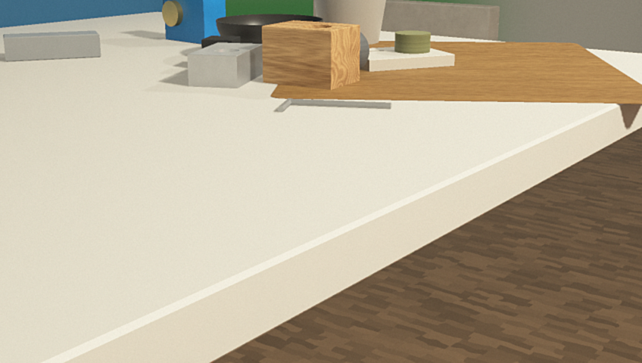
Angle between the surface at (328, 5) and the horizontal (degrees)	81 deg
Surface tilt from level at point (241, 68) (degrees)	90 deg
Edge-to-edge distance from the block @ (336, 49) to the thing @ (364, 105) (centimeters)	5.8 centimeters
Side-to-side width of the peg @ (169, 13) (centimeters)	2.7 centimeters
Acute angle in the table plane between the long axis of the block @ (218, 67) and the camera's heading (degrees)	13 deg
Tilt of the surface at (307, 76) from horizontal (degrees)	90 deg
